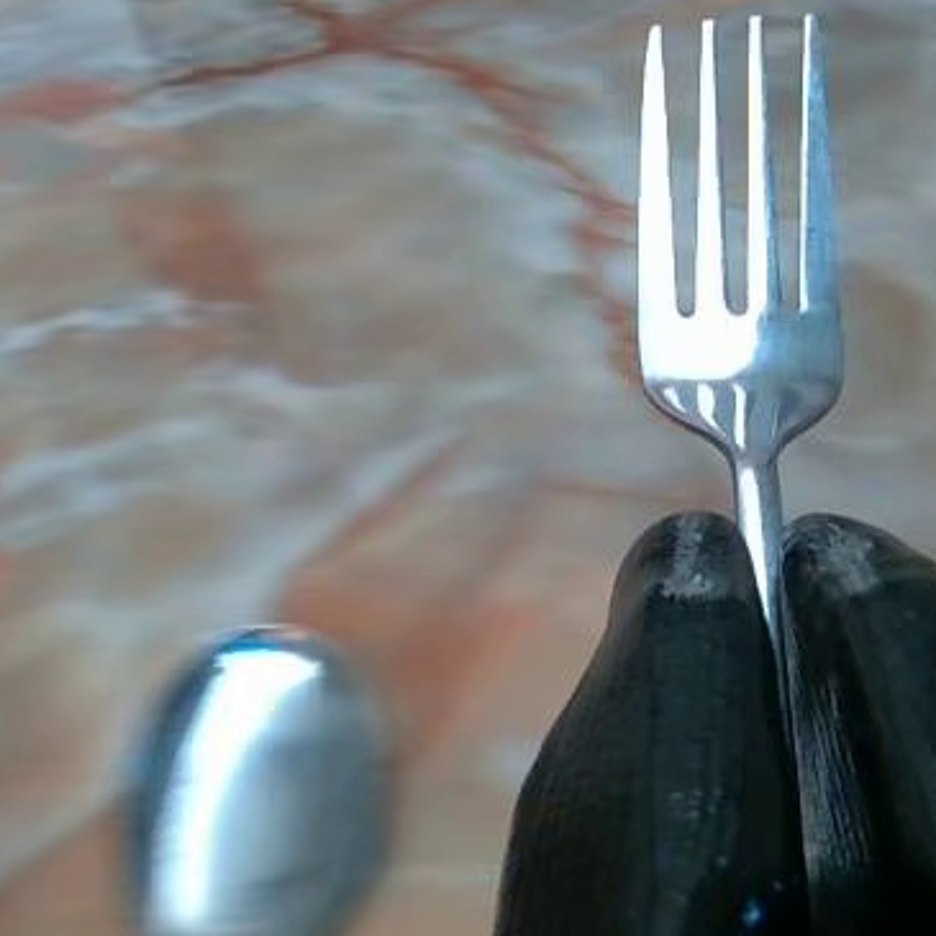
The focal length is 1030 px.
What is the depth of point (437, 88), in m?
0.408
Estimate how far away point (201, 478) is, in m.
0.234
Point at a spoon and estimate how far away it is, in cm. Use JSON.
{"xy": [252, 798], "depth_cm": 14.5}
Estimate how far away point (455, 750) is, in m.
0.172
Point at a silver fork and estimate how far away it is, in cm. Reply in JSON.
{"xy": [747, 375], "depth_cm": 11.9}
